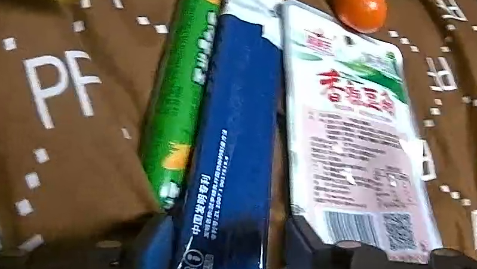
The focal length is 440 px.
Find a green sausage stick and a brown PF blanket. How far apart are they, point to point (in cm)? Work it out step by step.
Green sausage stick: pixel (165, 145), depth ≈ 16.7 cm
Brown PF blanket: pixel (85, 123), depth ≈ 15.1 cm
Difference across the image ≈ 2.8 cm
Depth difference = 16.7 − 15.1 = 1.6 cm
Straight-line distance = √(difference across the image² + depth difference²) = √(2.8² + 1.6²) = 3.2 cm
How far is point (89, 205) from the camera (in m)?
0.14
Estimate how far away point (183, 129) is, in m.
0.17
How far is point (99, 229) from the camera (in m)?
0.14
